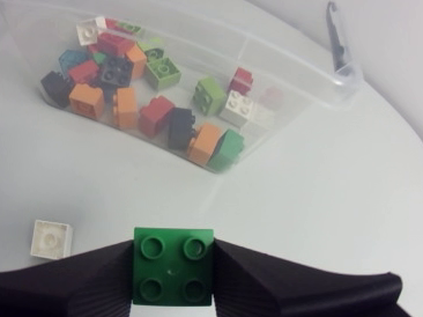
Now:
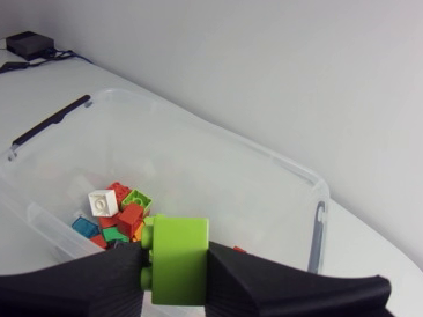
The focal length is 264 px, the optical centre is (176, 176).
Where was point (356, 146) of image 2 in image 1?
[353, 0]
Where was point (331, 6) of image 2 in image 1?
out of view
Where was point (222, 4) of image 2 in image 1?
out of view
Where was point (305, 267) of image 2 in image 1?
[330, 47]
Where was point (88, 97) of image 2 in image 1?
out of view
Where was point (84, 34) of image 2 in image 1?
out of view
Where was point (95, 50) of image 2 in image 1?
out of view
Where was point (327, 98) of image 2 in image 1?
out of view
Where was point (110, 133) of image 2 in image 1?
out of view
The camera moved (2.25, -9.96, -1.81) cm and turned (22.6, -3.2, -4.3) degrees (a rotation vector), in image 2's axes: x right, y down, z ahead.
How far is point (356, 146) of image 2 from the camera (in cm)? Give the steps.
Match in image 1: (353, 0)
Lens distortion: too large to triangulate
Depth ≈ 42.3 cm
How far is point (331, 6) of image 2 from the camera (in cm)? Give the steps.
Match in image 1: out of view, so can't triangulate
Depth ≈ 32.3 cm
